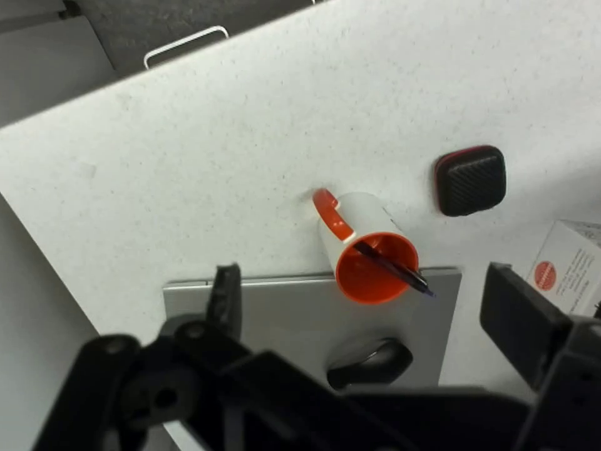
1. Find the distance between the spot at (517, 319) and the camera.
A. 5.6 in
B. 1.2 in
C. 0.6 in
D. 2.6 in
A.
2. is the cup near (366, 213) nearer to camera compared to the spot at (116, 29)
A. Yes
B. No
A.
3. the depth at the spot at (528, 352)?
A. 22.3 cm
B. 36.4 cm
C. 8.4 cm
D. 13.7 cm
D.
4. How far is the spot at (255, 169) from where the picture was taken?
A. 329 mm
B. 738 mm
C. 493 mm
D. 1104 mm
C.
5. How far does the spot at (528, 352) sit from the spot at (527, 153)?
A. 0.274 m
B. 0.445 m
B.
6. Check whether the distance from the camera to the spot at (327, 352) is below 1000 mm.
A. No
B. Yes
B.
